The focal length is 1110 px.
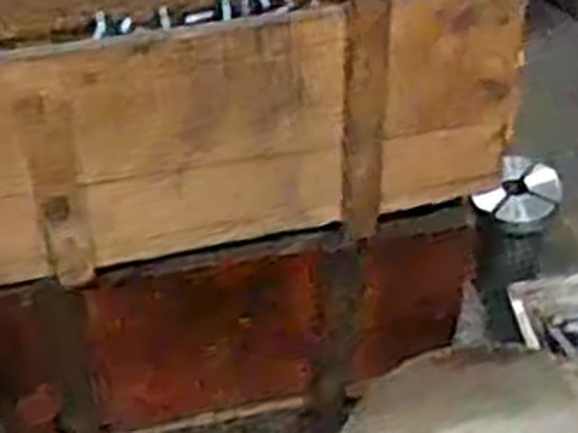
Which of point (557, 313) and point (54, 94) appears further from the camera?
point (557, 313)

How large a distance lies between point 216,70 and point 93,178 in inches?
3.65

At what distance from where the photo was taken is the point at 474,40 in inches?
24.54

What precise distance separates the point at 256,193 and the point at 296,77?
8.7cm

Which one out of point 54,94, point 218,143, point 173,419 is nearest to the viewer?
point 54,94

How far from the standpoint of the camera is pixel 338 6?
1.877 feet

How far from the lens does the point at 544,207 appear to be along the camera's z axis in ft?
2.753

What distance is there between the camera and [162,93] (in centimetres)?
59.2

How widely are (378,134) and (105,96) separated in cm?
15.9

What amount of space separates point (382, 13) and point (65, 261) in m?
0.225

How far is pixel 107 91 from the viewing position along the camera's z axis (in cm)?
57.7

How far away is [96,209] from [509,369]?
25.1 cm

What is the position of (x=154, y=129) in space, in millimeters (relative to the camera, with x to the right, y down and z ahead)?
(-74, -48, 610)

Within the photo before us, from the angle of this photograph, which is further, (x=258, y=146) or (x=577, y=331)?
(x=577, y=331)

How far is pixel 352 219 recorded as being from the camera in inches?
26.25

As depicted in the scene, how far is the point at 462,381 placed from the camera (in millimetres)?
628

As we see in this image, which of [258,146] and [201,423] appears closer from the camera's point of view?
[258,146]

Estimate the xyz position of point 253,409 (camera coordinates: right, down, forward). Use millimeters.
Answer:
(-24, 133, 787)

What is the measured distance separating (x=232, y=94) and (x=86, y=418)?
0.889 ft

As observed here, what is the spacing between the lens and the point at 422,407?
61.5cm

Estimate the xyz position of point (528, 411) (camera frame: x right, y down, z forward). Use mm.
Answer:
(133, 108, 619)

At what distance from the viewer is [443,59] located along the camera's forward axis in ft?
2.058

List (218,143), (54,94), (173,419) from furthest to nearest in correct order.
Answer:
(173,419) > (218,143) > (54,94)
